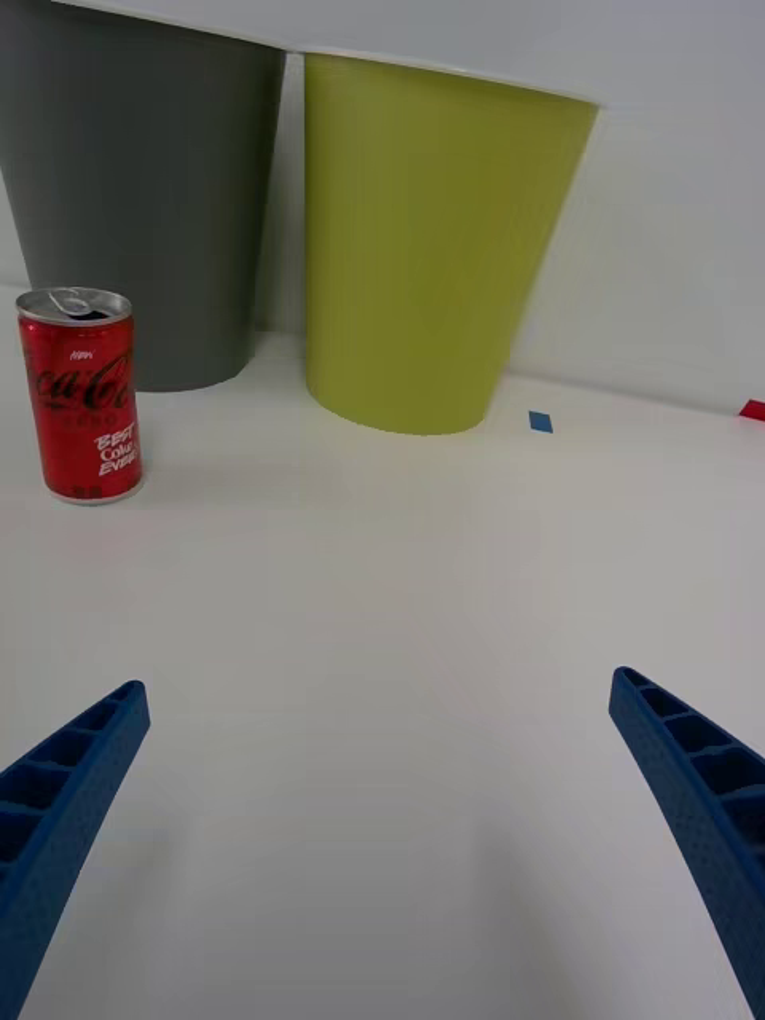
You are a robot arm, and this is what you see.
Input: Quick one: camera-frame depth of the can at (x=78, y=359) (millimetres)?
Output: Estimated at 297 mm.
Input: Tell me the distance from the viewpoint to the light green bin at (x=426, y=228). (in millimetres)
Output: Somewhere near 388 mm.
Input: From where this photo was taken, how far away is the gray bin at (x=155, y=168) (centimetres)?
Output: It's roughly 38.1 cm from the lens.
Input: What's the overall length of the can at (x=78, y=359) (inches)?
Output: Probably 4.4 in.
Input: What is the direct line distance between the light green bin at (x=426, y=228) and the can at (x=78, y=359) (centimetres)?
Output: It comes to 22.1 cm.
